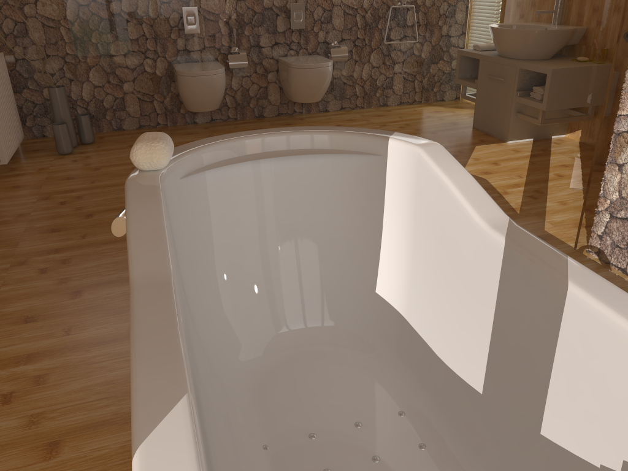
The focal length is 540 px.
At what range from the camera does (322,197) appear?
1.76 m

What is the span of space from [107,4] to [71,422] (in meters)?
3.55

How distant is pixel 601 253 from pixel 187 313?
1.79 meters

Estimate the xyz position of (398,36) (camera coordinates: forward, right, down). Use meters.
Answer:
(4.90, 0.77, -1.79)

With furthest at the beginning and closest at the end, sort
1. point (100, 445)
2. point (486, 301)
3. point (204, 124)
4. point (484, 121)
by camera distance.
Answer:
point (204, 124) → point (484, 121) → point (100, 445) → point (486, 301)

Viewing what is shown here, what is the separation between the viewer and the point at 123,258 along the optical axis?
2448 millimetres

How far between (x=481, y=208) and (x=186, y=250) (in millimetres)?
791

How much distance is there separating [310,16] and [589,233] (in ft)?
10.4

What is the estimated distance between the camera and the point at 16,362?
1794mm

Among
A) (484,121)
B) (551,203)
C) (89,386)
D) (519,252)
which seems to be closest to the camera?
(519,252)

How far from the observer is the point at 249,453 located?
1.34m

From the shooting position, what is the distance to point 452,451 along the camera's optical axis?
1.34 meters

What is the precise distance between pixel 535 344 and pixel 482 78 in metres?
3.45

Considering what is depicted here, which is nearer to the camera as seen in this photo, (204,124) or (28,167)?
(28,167)

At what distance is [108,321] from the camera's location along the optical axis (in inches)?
78.6

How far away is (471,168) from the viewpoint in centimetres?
348

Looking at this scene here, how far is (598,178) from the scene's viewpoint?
88.3 inches

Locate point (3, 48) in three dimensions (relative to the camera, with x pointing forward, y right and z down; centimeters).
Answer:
(403, -230, -138)

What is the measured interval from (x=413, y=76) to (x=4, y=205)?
361cm

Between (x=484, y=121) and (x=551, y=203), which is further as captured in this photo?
(x=484, y=121)

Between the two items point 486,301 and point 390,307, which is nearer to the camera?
point 486,301

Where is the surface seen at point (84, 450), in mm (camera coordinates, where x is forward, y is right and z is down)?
(1449, -612, 573)

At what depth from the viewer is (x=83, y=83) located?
4.29 metres
